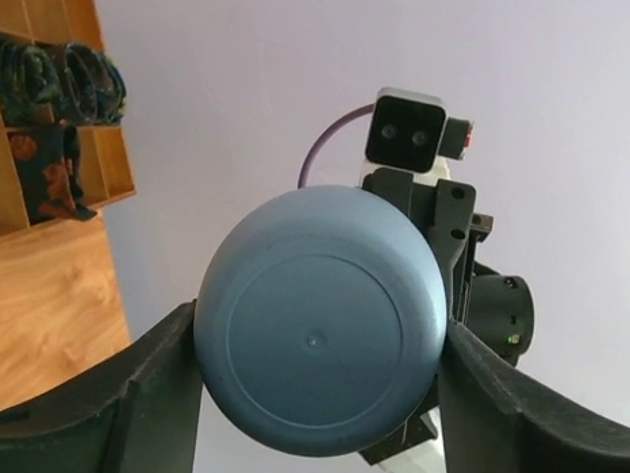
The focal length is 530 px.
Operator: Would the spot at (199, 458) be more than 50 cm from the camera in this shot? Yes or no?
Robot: Yes.
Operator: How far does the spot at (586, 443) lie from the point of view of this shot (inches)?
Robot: 2.5 in.
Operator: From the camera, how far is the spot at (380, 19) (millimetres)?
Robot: 722 mm.
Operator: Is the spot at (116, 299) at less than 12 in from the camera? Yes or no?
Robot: No.
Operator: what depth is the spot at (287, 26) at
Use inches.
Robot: 28.8 in.
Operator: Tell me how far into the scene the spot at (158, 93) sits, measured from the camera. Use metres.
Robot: 0.748 m.
